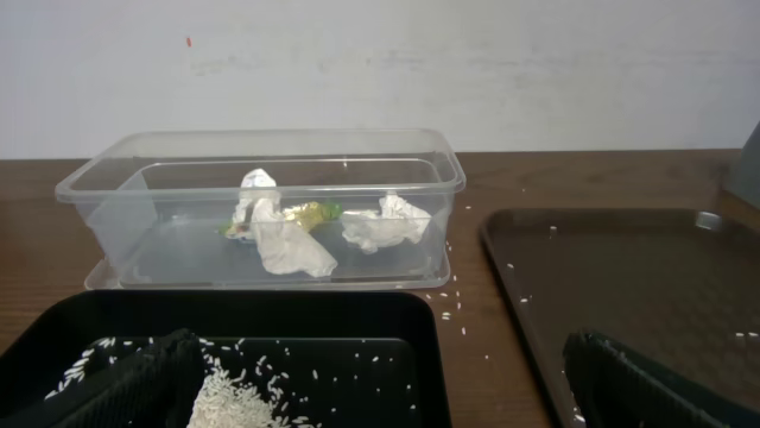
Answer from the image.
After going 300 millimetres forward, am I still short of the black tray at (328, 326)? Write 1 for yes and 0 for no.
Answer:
0
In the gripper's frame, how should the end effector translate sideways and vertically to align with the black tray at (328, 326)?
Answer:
left by 41 millimetres, down by 135 millimetres
